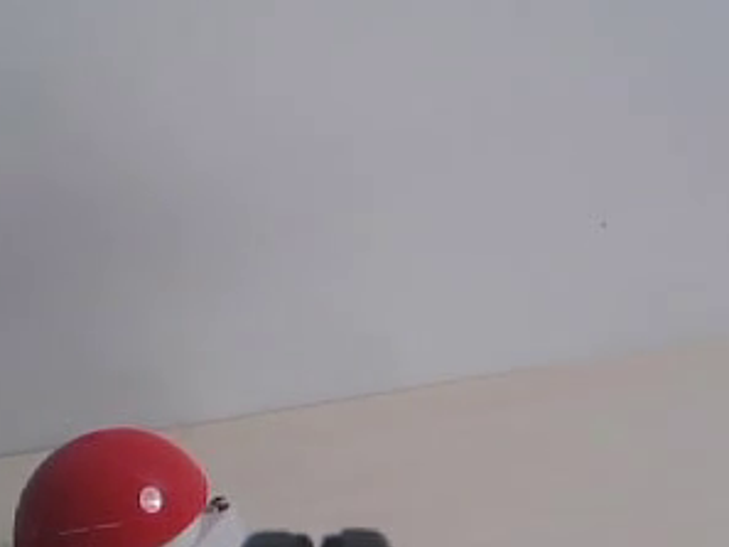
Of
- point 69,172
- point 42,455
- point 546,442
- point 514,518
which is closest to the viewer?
point 514,518

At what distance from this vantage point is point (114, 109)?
0.653 meters

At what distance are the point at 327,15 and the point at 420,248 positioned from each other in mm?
139

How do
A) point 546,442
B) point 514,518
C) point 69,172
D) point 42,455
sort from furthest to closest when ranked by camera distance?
point 42,455, point 69,172, point 546,442, point 514,518

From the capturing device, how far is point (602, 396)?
0.658 m

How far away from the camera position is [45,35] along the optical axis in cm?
63.9

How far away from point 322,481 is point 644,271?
216 millimetres

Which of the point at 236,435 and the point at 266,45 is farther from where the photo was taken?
the point at 236,435

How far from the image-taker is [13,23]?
2.090 feet

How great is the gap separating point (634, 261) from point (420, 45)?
0.558 feet

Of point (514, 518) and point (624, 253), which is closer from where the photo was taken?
point (514, 518)

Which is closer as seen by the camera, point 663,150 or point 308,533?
point 308,533

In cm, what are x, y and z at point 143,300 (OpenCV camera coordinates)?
(-12.8, 1.6, 69.4)

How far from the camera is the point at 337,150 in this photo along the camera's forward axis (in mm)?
659

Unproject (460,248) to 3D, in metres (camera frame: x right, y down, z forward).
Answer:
(0.053, -0.014, 0.679)

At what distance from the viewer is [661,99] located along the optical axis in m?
0.646

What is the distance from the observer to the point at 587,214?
2.197ft

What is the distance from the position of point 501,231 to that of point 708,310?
12.5 centimetres

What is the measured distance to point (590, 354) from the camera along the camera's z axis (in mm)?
701

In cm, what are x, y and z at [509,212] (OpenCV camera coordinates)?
(7.9, -3.4, 67.0)

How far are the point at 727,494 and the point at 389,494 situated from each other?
0.158 m

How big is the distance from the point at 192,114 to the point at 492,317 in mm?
204

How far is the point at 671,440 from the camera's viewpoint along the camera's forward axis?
600 mm
